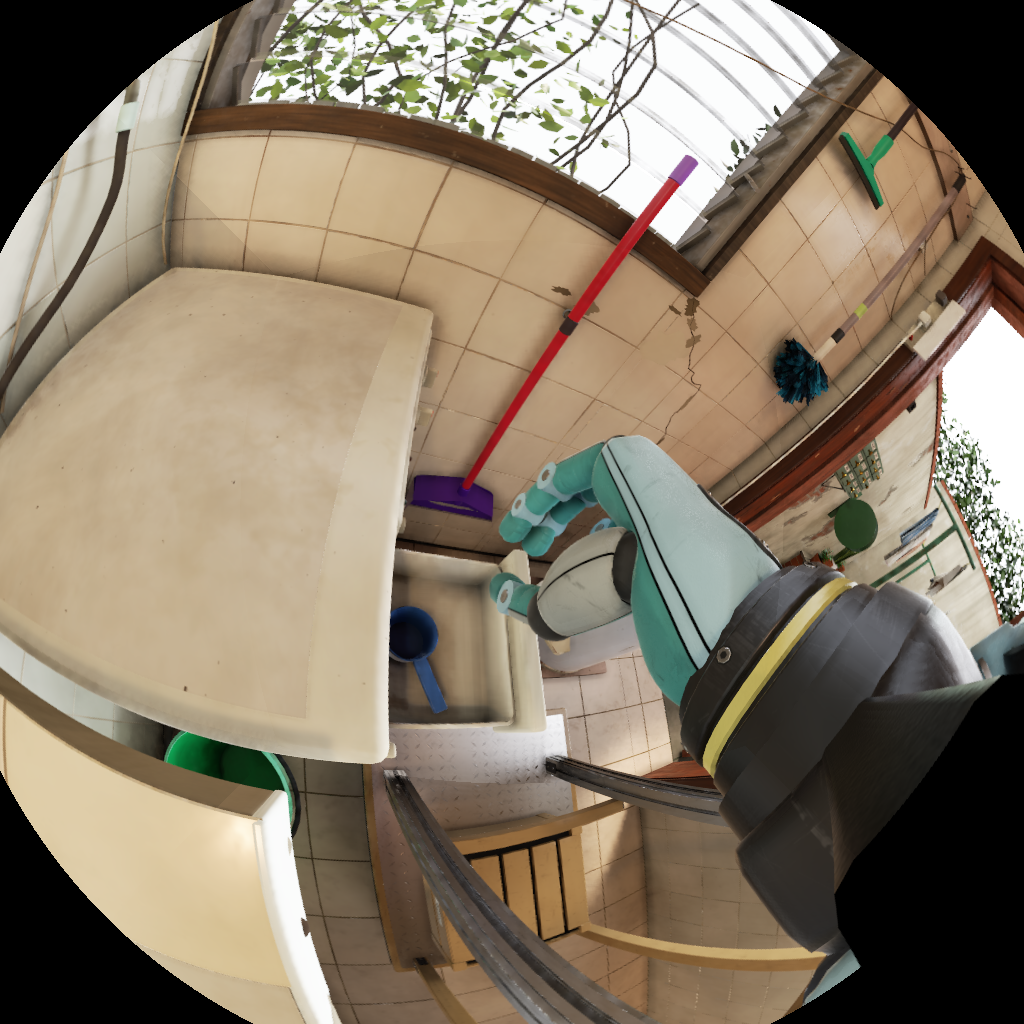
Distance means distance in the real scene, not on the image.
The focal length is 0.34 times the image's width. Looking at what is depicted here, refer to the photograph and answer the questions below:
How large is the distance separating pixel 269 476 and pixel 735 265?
773 millimetres

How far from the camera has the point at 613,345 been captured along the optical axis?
23.58 inches

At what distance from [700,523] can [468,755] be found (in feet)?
2.811

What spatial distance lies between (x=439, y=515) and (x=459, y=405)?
41.9 cm

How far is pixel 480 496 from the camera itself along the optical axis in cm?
91.9

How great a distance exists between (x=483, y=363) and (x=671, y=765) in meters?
1.524

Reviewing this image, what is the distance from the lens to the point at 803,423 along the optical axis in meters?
0.729

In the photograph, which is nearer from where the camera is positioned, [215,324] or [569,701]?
[215,324]

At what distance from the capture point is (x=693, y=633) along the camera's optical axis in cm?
6.5

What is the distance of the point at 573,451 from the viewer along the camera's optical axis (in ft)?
2.778

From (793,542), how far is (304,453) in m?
2.996

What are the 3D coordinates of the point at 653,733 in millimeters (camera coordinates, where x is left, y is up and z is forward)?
(-572, -895, 1117)

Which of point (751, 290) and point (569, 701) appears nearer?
point (751, 290)

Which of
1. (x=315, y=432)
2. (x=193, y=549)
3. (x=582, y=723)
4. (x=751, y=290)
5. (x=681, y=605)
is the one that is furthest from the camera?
(x=582, y=723)

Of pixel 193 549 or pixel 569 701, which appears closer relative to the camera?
pixel 193 549

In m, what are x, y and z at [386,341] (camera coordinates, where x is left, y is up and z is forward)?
(0.161, 0.218, 0.386)

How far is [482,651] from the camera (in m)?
0.354

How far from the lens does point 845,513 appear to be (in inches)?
62.03

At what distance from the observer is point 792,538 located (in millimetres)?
1993

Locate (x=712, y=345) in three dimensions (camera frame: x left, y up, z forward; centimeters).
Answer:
(-42.6, 35.3, 59.0)

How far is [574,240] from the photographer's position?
0.424 metres

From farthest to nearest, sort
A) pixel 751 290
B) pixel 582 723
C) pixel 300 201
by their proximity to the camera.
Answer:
1. pixel 582 723
2. pixel 751 290
3. pixel 300 201

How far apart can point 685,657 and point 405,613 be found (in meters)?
0.298
